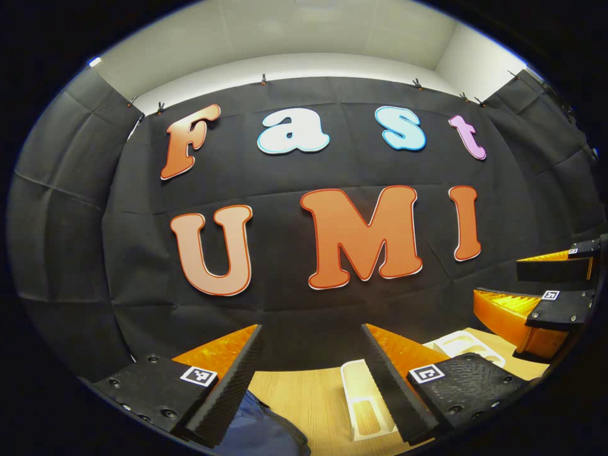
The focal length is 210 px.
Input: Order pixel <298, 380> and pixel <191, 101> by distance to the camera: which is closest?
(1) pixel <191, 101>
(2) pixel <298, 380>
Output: 2
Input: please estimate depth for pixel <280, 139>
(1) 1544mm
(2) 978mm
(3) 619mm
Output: 3
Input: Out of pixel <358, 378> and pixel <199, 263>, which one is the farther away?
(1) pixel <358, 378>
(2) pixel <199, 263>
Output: 2
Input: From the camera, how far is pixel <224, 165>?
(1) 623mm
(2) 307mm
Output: 1
